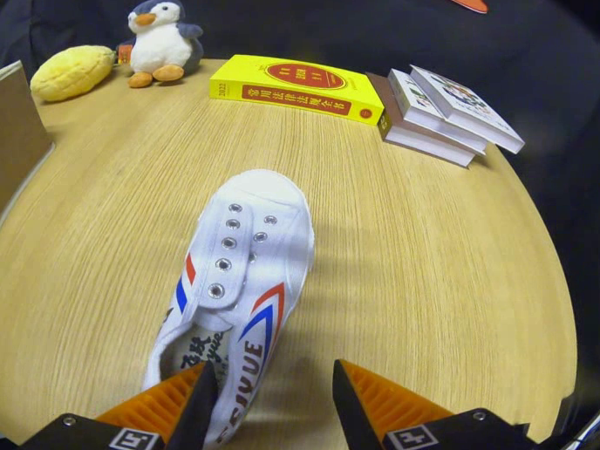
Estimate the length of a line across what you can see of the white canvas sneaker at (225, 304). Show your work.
Actual span ≈ 6.9 cm
Edge pixels: (177, 286), (284, 326)
Span in the image = sqrt((284 - 177)^2 + (326 - 286)^2) = 114 px
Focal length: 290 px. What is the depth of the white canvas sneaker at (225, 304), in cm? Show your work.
Distance from the camera = focal length * actual span / span in the image = 290 * 6.9 / 114 = 17.6 cm
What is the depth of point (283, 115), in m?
0.360
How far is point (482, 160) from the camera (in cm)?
39.4
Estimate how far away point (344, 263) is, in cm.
23.8
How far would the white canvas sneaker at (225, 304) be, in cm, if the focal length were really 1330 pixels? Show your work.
Distance from the camera = focal length * actual span / span in the image = 1330 * 6.9 / 114 = 80.5 cm
